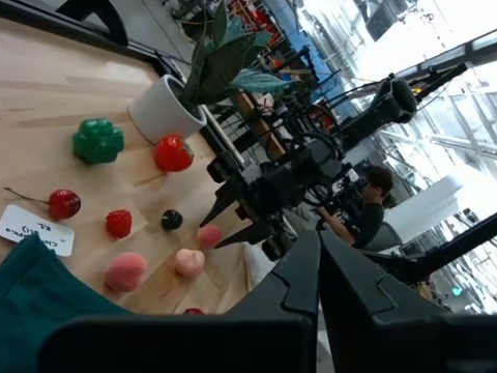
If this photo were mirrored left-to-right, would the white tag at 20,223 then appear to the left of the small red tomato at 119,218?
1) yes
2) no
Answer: 2) no
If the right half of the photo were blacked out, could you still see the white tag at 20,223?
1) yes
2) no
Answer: 1) yes
